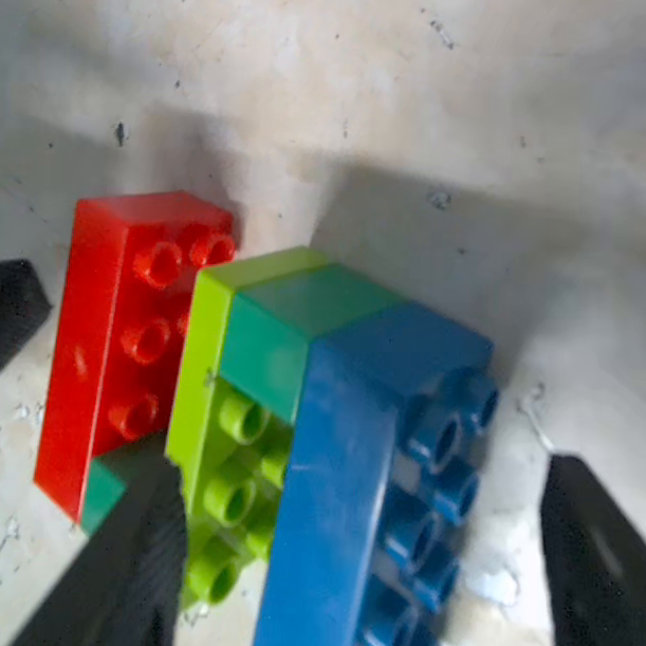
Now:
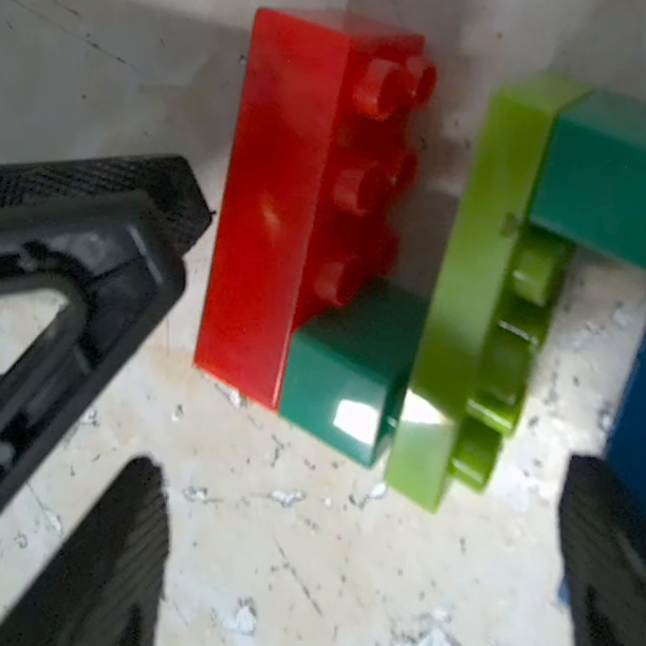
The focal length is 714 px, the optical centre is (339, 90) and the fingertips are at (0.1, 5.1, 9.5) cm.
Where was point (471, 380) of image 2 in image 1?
[189, 502]
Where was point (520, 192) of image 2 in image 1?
[214, 351]
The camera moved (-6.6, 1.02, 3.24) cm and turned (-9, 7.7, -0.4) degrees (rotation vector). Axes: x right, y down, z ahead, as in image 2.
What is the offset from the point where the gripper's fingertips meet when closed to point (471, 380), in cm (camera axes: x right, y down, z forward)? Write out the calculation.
Same point in image 1: (189, 502)
Lens distortion: small
Corrected for the turn = (189, 502) rotated by (9, -7.7, 0.4) degrees = (98, 374)
Shift in x = 98 - 471 = -373 px
Pixels from centre = 98 - 339 = -241 px
Depth = (focal length * move right - pixels from centre * move ahead) / shift = (714 * (-6.6) - (-241) * 3.24) / (-373) = (-4712.4 - (-780.84)) / (-373) = -3931.56 / (-373) = 10.5 cm
Right of the camera ≈ 1.9 cm
Down from the camera ≈ 4.0 cm
From the fingertips = (right, down, depth) - fingertips = (1.9, 4.0, 10.5) - (0.1, 5.1, 9.5) = (1.8, -1.1, 1.0) cm
Would closing now pinch that exact spot? maybe
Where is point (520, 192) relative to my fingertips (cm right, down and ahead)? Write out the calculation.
Same point in image 1: (214, 351)
Lens distortion: small
Corrected for the turn = (214, 351) rotated by (9, -7.7, 0.4) degrees = (118, 235)
Shift in x = 118 - 520 = -402 px
Pixels from centre = 118 - 339 = -221 px
Depth = (focal length * move right - pixels from centre * move ahead) / shift = (714 * (-6.6) - (-221) * 3.24) / (-402) = (-4712.4 - (-716.04)) / (-402) = -3996.36 / (-402) = 9.9 cm
Right of the camera = (x - centre x) * depth / focal length = (520 - 339) * 9.9 / 714 = 2.5 cm
Down from the camera = (y - centre y) * depth / focal length = (192 - 90) * 9.9 / 714 = 1.4 cm
From the fingertips = (right, down, depth) - fingertips = (2.5, 1.4, 9.9) - (0.1, 5.1, 9.5) = (2.4, -3.7, 0.4) cm
Would closing now pinch that exact spot? no
